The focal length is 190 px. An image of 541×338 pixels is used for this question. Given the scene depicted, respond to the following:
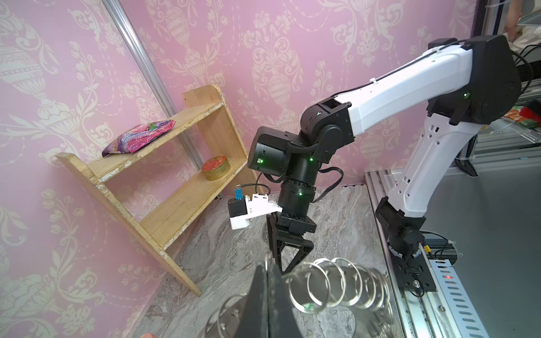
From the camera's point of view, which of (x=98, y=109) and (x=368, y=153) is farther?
(x=368, y=153)

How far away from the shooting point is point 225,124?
66.7 cm

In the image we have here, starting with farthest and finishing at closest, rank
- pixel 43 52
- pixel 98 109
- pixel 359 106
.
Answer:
pixel 98 109 → pixel 43 52 → pixel 359 106

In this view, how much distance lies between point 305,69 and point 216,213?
66.6 cm

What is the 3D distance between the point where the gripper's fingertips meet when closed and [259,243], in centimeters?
60.7

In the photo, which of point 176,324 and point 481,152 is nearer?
point 176,324

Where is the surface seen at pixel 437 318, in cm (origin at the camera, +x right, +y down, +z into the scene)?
(33.5, 28.3, 37.5)

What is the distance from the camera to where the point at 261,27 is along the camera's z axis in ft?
1.912

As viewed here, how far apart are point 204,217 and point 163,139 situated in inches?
19.72

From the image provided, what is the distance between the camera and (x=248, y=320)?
62 millimetres

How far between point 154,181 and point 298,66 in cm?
64.9

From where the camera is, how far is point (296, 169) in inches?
12.51

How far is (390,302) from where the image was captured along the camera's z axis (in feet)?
1.381

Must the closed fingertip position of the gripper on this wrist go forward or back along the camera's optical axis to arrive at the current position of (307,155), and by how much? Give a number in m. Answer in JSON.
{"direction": "forward", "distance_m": 0.215}

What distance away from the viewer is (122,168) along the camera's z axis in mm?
407

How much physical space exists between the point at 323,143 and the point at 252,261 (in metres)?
0.481

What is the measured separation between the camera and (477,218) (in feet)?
1.619

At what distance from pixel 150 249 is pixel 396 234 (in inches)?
25.14

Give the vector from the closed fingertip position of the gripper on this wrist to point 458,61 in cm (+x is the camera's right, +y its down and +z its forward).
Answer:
(26.7, -18.7, 17.0)

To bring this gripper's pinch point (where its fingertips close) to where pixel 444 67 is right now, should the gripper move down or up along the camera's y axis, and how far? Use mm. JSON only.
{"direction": "up", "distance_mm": 180}

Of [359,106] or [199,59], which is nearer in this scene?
[359,106]

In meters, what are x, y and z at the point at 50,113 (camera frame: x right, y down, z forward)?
(-0.552, -0.123, 0.480)

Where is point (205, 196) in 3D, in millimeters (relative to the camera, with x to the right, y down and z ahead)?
(-199, 92, 606)

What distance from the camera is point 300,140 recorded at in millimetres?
315

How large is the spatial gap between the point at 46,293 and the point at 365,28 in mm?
1014

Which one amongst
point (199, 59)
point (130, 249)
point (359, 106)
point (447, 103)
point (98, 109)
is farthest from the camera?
point (199, 59)

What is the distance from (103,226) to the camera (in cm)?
55.7
